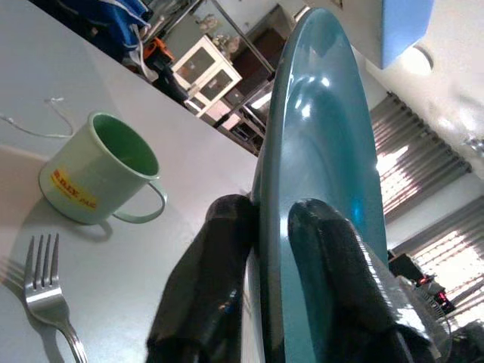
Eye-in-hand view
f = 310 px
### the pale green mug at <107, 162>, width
113 mm.

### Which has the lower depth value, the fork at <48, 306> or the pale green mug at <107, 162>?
The fork.

